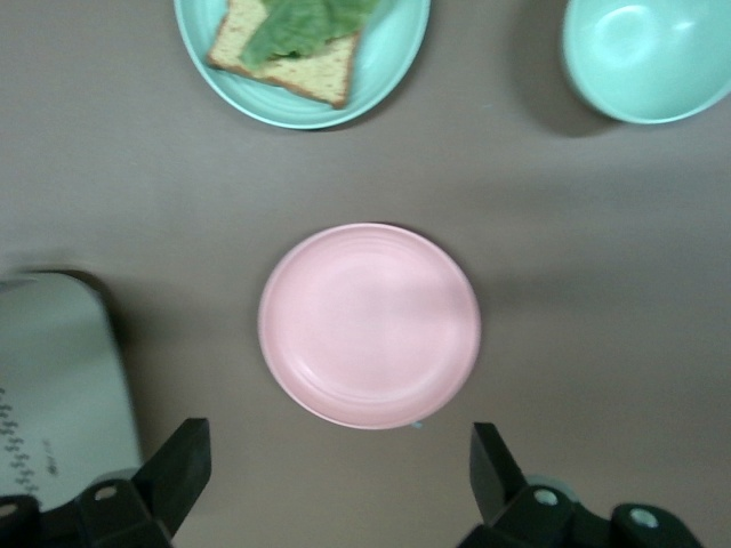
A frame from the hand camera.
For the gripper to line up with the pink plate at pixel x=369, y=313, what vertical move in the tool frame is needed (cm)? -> up: 0.7
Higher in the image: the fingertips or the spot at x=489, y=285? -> the spot at x=489, y=285
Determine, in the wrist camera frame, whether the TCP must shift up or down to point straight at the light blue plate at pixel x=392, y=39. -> up
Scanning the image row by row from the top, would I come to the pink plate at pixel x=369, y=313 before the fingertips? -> yes
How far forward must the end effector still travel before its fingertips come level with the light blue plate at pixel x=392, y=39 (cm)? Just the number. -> 21.5
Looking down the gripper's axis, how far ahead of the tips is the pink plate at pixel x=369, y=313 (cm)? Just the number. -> 26.0
